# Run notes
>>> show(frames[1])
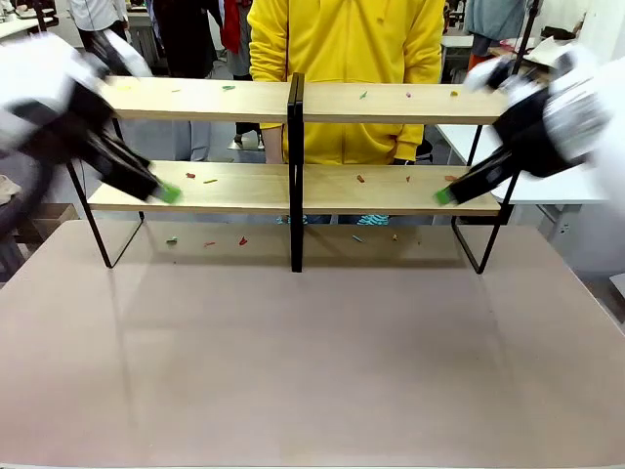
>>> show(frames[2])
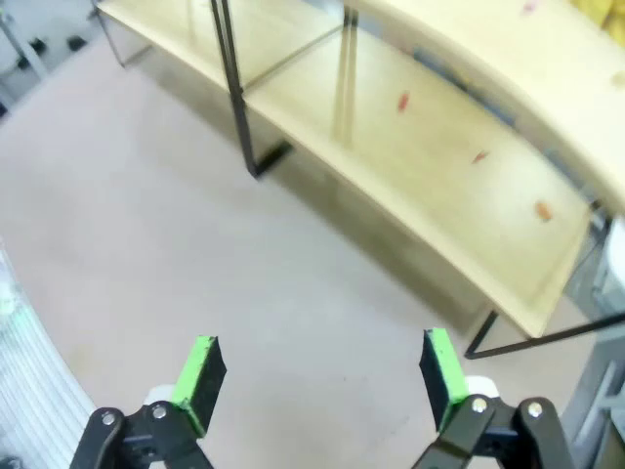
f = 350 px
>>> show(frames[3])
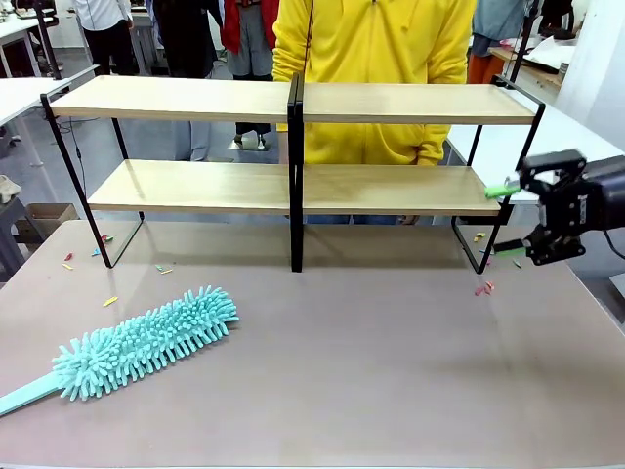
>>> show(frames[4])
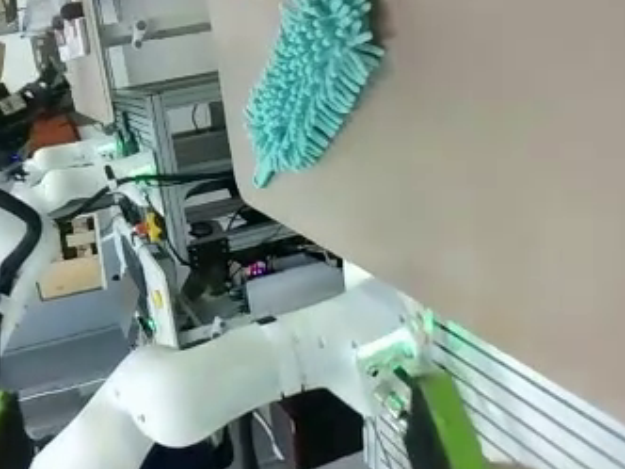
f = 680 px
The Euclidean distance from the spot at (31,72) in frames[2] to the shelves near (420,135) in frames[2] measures 271 cm.
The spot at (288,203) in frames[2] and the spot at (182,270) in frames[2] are 18 cm apart.
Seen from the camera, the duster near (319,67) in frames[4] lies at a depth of 62 cm.
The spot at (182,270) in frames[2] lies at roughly 46 cm from the camera.
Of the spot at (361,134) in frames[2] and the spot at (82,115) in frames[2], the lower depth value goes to the spot at (361,134) in frames[2].
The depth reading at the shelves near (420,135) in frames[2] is 35 cm.
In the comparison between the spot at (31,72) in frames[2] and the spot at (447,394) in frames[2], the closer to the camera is the spot at (447,394) in frames[2].
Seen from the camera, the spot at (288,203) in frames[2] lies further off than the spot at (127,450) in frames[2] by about 41 cm.
